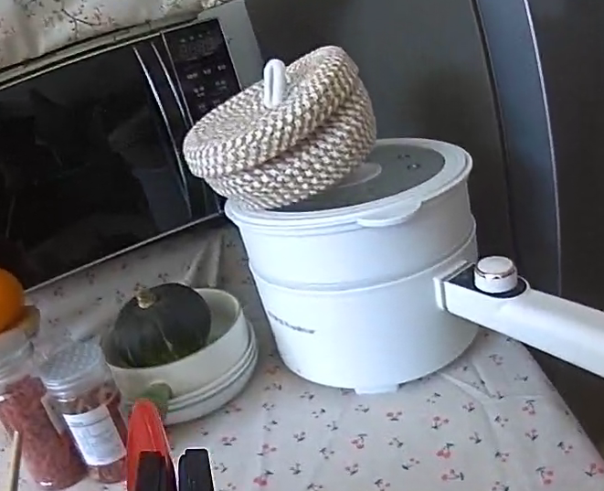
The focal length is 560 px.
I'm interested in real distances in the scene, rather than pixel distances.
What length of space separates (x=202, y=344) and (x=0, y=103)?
0.348 metres

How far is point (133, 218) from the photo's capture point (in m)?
0.662

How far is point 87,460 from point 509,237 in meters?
0.496

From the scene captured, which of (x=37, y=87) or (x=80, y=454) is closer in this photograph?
(x=80, y=454)

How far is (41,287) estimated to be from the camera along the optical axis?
2.021 ft

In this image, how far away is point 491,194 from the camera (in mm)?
617

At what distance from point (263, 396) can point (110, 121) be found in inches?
14.01

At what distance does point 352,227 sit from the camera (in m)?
0.426

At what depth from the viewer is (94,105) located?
604 mm

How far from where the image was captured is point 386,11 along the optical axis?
0.646 meters

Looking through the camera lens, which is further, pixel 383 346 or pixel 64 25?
pixel 64 25

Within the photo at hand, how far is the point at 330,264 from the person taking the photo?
44.5 cm

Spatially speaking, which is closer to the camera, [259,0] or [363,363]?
[363,363]

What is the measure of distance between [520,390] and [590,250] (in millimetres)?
216

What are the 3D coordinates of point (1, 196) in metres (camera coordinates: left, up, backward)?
(0.336, 0.064, -0.574)

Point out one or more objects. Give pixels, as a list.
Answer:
- red spoon (144, 426)

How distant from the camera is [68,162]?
0.606 m

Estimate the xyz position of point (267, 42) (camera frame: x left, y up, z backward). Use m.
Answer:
(0.047, 0.354, -0.940)
